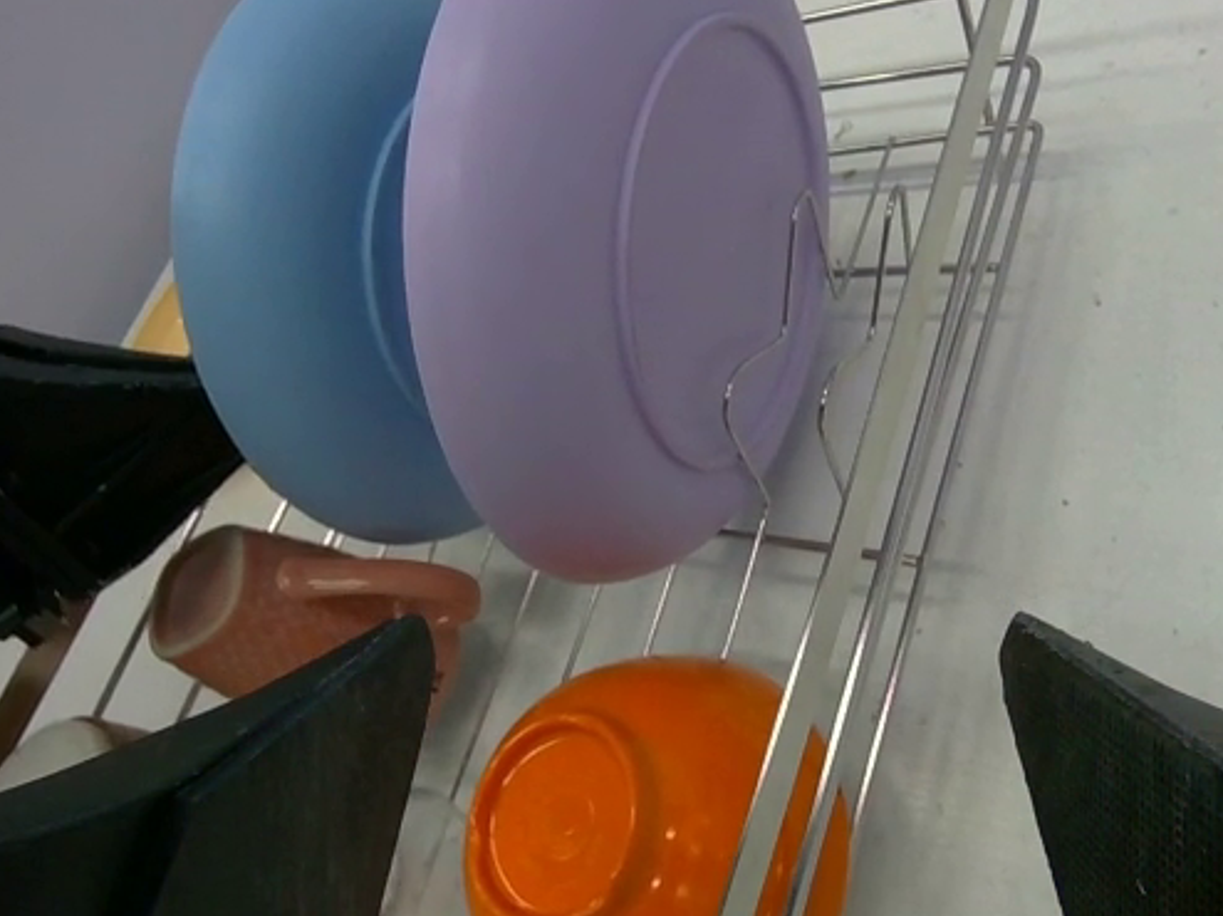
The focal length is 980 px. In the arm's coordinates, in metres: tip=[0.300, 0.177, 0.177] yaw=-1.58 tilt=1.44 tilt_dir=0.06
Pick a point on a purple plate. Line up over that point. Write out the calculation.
Purple plate: at (617, 144)
Going straight down, the gripper lands at: (1001, 824)
Offset right in the picture ~ -0.020 m
Offset up in the picture ~ 0.113 m
Picture right, in the arm's axes = (cos(yaw), sin(yaw)) = (cos(-1.58), sin(-1.58)) = (-0.009, -1.000)
Picture up, in the arm's axes = (-sin(yaw), cos(yaw)) = (1.000, -0.009)
Move = offset right * picture right + offset up * picture up = -0.020 * (-0.009, -1.000) + 0.113 * (1.000, -0.009) = (0.113, 0.019) m
New position = tip + move = (0.300, 0.177) + (0.113, 0.019) = (0.413, 0.196) m
Distance to move = sqrt(0.113**2 + 0.019**2) = 0.115 m
Lined up already (within 0.02 m)? 0.115 >= 0.02, so no
